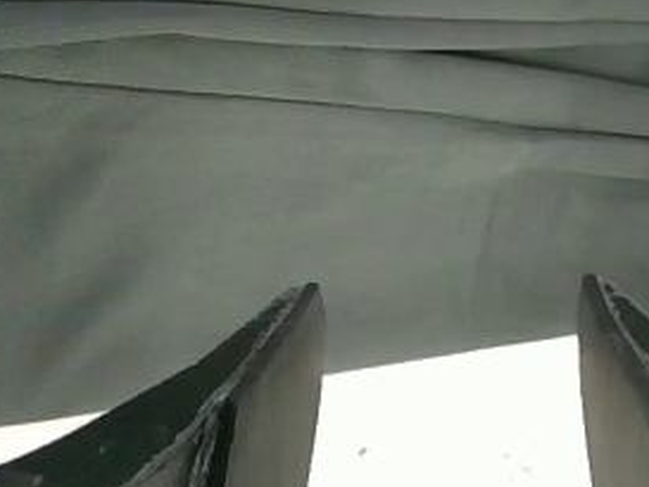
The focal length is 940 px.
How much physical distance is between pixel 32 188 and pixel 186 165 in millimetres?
35

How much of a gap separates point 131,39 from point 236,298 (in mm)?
80

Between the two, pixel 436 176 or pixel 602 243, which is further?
pixel 602 243

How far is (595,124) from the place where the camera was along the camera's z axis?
11.88 inches

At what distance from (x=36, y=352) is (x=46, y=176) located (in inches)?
1.81

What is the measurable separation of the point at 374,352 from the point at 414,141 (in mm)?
74

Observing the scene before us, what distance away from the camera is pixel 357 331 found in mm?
294

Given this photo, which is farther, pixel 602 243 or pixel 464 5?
pixel 602 243

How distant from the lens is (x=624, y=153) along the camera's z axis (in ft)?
1.031

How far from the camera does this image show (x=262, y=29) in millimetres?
219

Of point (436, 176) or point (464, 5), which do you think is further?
point (436, 176)

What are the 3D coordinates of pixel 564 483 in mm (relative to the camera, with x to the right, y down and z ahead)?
(107, 107, 413)

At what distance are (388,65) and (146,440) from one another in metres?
0.174

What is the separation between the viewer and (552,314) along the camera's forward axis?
1.137 feet

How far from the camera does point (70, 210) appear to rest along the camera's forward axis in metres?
0.225

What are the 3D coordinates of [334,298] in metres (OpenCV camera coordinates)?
(0.004, 0.016, 0.281)

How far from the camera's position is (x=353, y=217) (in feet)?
0.885

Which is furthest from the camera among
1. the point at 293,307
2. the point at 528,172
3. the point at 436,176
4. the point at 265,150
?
the point at 528,172

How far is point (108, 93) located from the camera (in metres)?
0.217

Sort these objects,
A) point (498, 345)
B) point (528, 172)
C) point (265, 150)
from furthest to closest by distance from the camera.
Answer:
1. point (498, 345)
2. point (528, 172)
3. point (265, 150)

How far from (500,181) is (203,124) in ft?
0.356

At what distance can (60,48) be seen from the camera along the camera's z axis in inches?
8.21

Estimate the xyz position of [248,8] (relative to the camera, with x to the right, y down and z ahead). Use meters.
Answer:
(-0.017, -0.054, 0.217)
